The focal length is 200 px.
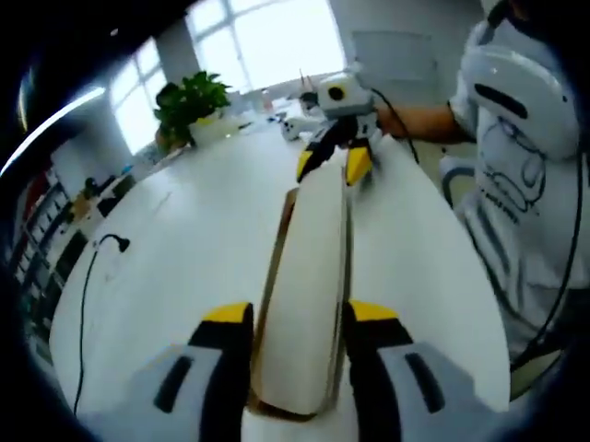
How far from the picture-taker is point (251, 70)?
5.815 ft

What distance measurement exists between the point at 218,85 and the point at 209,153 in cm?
36.2

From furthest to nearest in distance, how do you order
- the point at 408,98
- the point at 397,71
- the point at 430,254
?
the point at 408,98 > the point at 397,71 > the point at 430,254

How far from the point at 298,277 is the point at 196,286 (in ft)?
0.44

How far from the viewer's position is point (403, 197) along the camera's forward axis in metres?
0.22

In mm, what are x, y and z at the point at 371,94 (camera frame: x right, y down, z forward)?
(107, -184, 227)

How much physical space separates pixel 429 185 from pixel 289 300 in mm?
234

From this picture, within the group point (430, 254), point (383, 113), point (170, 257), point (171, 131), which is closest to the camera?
point (430, 254)

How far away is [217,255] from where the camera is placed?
0.22 m

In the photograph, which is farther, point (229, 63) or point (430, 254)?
point (229, 63)

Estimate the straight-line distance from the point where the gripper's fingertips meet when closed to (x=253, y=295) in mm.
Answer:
63

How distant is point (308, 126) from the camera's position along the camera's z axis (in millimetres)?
436

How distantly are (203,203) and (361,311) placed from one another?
332 mm

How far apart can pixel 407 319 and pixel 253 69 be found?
101.67 inches

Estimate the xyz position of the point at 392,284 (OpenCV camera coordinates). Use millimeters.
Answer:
(78, 56, 143)

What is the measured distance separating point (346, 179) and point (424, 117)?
27.0 cm

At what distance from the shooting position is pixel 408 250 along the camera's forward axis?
16.3cm

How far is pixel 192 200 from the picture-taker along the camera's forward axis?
0.36 meters

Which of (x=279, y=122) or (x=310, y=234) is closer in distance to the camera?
(x=310, y=234)

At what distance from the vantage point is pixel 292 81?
6.095 ft

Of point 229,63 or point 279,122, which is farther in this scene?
point 229,63

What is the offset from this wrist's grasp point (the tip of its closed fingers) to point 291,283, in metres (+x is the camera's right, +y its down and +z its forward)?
(-0.003, -0.006, 0.005)

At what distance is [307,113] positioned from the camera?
0.71m

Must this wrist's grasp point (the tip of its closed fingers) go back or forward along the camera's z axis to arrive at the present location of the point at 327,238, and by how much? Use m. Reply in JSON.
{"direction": "forward", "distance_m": 0.022}

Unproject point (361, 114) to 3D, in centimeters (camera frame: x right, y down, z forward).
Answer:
(9.1, -15.2, 24.1)

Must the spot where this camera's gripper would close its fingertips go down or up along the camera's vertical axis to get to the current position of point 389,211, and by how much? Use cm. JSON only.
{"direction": "up", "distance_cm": 5.9}

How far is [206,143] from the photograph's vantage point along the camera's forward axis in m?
0.74
